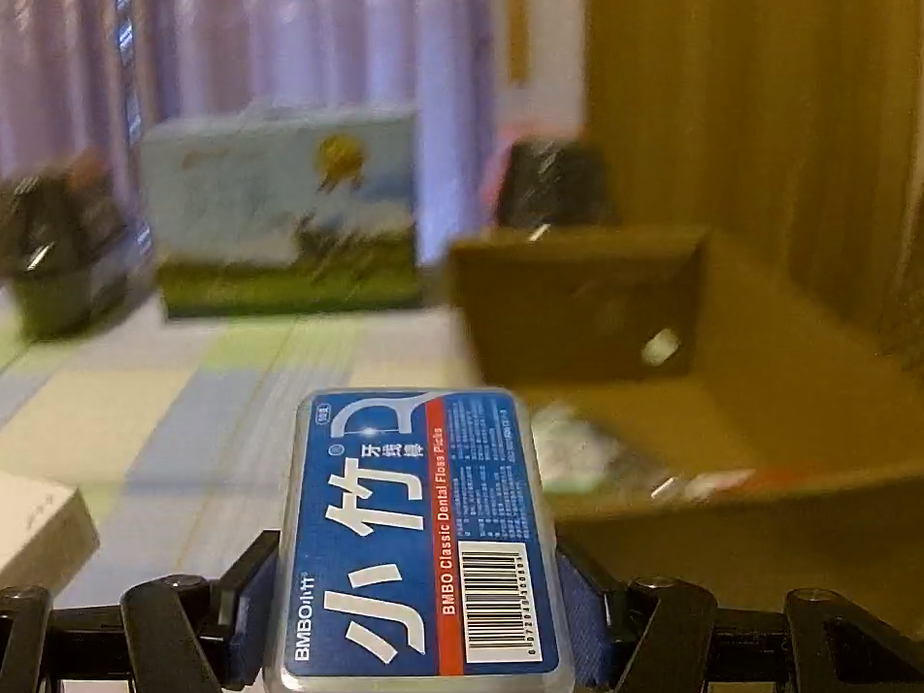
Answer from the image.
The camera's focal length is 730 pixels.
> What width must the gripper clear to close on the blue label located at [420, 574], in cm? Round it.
4 centimetres
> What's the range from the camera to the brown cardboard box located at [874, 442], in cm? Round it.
33 centimetres
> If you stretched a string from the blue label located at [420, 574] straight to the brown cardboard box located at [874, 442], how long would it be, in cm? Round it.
32 centimetres
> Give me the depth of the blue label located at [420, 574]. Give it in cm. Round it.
12 centimetres
